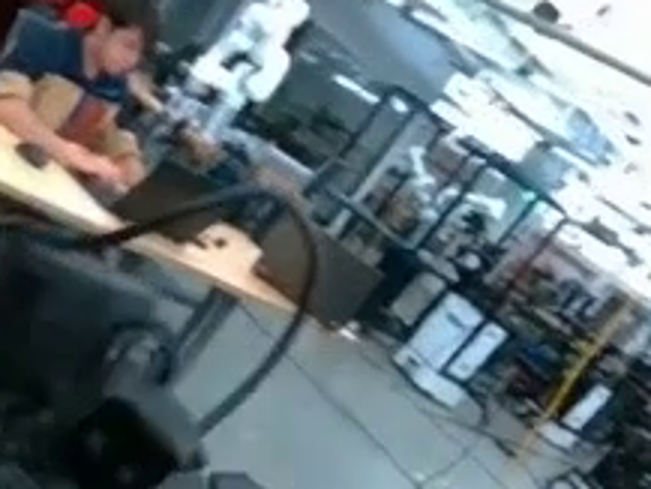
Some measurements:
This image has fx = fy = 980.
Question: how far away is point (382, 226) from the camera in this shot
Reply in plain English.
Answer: Point (382, 226) has a depth from the camera of 216.9 in.

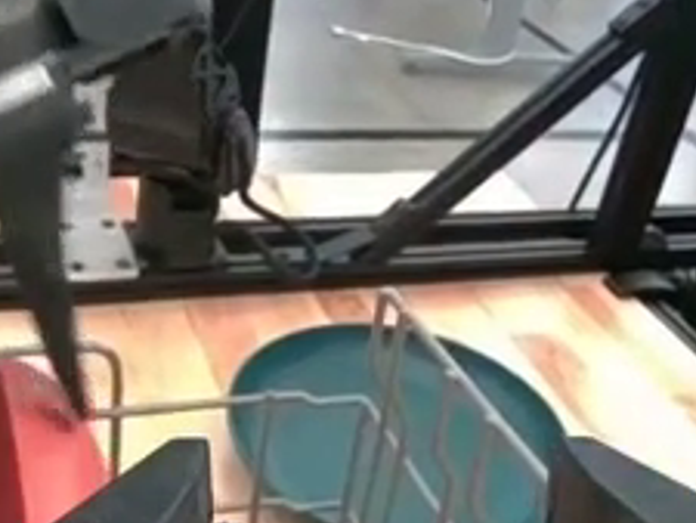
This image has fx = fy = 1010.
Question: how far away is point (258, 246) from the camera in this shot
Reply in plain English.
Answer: Point (258, 246) has a depth from the camera of 28.6 in.

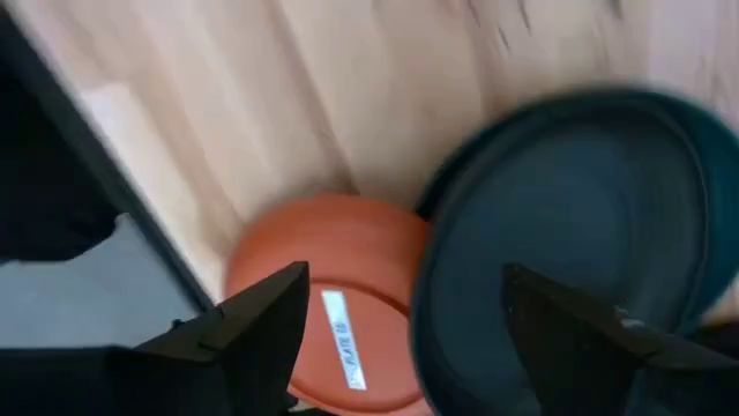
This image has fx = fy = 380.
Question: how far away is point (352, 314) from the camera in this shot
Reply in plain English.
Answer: Point (352, 314) has a depth from the camera of 8.4 in.

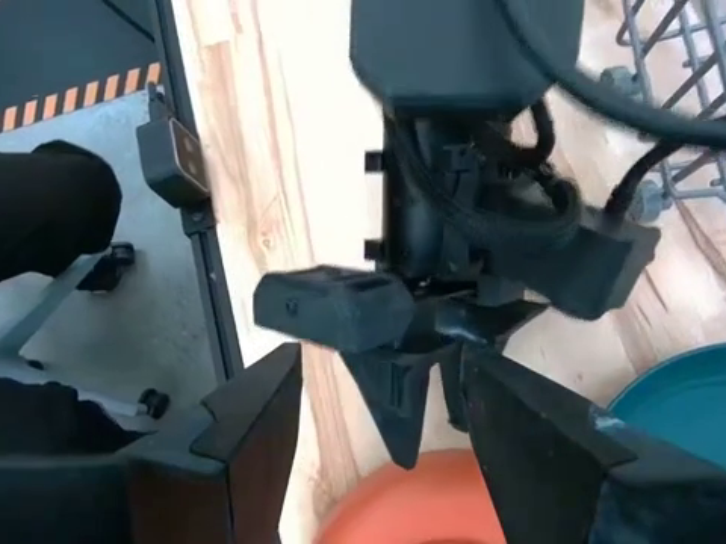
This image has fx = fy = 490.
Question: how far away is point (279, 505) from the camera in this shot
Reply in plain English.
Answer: Point (279, 505) has a depth from the camera of 3.3 in.

